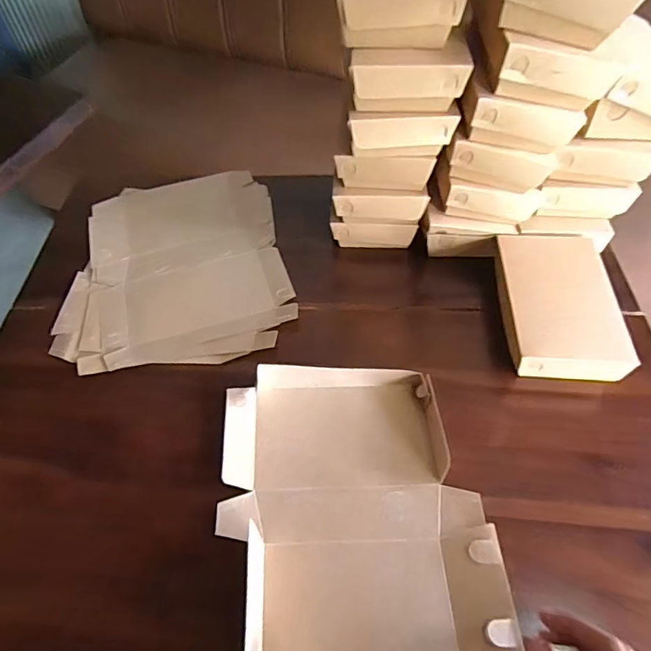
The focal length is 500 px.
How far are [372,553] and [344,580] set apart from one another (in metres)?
0.04

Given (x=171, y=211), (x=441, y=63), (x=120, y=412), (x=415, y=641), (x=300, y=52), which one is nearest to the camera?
(x=415, y=641)

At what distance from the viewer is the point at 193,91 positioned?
5.623 feet

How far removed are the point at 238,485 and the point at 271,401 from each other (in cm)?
9.3

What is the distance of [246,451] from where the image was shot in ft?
1.63

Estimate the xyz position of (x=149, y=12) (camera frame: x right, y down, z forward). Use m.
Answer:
(-0.571, -1.007, 1.592)

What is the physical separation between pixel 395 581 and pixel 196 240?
50.7 cm

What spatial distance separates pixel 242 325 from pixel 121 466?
0.686 feet

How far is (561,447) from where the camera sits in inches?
20.65

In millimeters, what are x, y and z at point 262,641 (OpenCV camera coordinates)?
(-52, 261, 400)

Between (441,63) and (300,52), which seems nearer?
(441,63)

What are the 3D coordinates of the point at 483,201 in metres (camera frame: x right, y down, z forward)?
(0.184, -0.145, 0.598)

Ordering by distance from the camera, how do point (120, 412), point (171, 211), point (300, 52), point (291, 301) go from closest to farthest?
point (120, 412) → point (291, 301) → point (171, 211) → point (300, 52)

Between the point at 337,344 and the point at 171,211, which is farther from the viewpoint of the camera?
the point at 171,211

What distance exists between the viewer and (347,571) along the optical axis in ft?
1.45

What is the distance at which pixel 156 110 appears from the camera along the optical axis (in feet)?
5.88

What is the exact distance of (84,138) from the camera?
4.830ft

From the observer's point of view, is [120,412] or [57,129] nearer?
[120,412]

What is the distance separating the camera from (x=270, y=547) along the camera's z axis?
445mm

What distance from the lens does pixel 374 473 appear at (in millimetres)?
491

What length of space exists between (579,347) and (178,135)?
1.68 metres

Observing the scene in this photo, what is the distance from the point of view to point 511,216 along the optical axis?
621mm

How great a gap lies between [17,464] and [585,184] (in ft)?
2.30
